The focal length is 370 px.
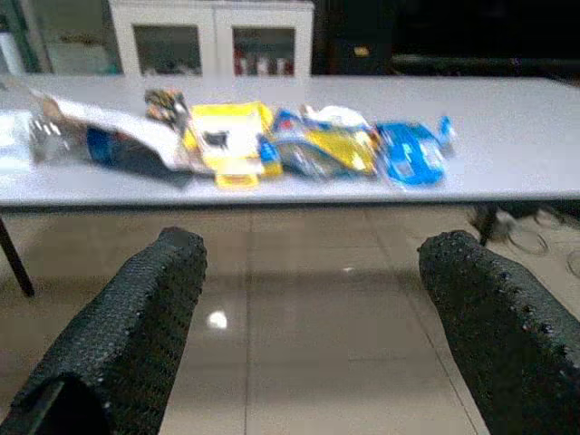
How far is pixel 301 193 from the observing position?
395 millimetres

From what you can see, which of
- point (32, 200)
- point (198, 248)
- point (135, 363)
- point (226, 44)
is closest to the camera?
point (135, 363)

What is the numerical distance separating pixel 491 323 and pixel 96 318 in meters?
0.074

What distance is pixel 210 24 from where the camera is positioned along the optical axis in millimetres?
1263

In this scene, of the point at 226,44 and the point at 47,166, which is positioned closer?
the point at 47,166

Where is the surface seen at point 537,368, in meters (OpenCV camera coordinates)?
(0.042, 0.026, 0.061)

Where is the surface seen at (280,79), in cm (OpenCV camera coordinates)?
(-2.2, -32.5, 87.9)

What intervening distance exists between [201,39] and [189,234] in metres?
1.381

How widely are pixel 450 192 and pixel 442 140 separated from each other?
0.356ft

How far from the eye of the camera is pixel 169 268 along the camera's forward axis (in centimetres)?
7.7

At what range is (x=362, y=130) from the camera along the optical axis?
472 millimetres

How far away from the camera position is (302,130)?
1.419ft

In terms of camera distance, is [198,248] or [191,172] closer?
[198,248]

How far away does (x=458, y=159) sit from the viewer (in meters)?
0.459

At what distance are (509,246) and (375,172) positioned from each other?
121.3 centimetres

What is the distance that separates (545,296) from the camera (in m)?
0.068

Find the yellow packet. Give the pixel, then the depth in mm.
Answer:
(227,136), 495 mm

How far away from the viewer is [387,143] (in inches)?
17.76
